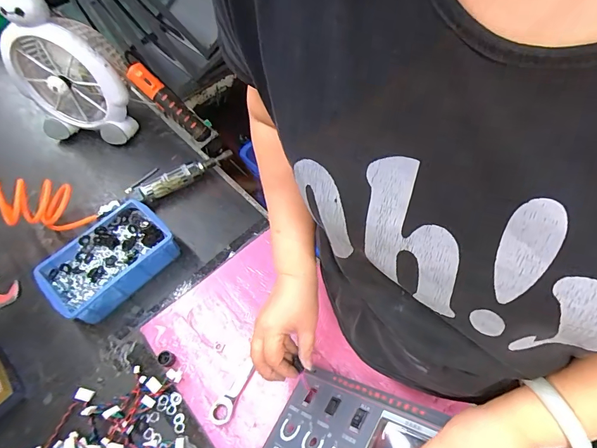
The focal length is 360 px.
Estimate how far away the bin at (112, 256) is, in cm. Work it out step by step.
Opposite edges: (52, 307), (164, 223)
True size ≈ 24.2 cm
Apparent size = √((164 − 52)² + (307 − 223)²) = 140 px
Distance from the camera = focal length × true size ÷ apparent size = 360 × 24.2 ÷ 140 = 62.2 cm
